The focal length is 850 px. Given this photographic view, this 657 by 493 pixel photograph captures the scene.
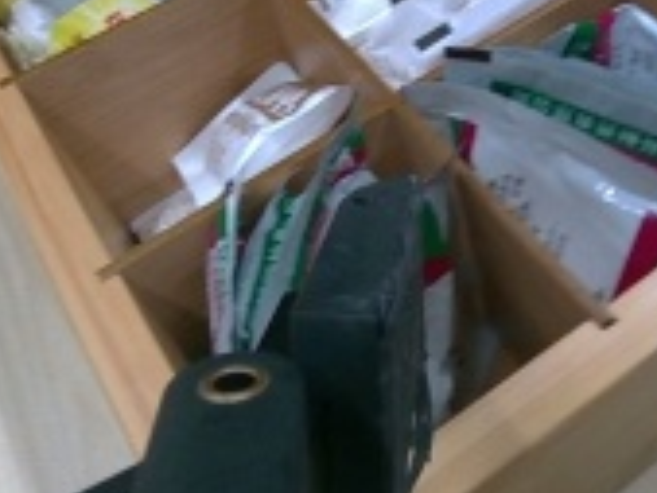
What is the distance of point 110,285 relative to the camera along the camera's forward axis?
0.180 meters

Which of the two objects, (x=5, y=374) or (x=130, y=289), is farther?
(x=5, y=374)

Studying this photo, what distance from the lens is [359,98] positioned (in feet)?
0.672

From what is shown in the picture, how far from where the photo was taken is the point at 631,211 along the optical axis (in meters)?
0.165

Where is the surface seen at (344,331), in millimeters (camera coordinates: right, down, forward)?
(2, 7, 74)

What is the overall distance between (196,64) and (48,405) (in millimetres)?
104

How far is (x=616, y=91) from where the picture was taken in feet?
0.548

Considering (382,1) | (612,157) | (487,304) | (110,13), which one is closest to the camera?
(612,157)

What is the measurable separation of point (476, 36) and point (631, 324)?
84 mm

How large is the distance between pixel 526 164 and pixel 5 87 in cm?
12.9

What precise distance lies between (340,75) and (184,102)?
0.058m

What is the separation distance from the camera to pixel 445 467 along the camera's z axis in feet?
0.463

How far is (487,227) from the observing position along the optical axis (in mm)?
173

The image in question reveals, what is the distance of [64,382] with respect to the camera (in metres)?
0.259

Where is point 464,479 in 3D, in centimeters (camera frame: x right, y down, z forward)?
(2.3, 3.8, 13.9)

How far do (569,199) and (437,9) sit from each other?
2.81 inches

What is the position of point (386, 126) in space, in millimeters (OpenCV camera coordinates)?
(14, -27, 191)

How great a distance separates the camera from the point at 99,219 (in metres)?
0.211

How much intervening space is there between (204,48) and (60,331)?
0.095m

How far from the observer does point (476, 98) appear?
18.2cm

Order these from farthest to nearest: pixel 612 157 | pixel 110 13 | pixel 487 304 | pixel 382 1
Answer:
pixel 110 13 > pixel 382 1 > pixel 487 304 > pixel 612 157

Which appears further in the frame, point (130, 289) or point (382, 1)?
point (382, 1)

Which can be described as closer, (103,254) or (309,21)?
(103,254)
